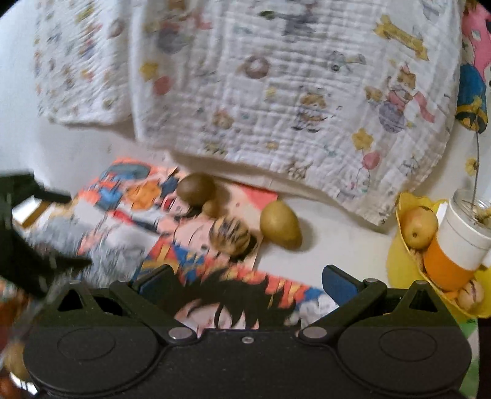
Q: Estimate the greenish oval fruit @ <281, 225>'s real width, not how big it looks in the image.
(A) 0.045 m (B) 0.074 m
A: B
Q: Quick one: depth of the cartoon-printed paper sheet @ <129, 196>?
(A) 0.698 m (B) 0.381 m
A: B
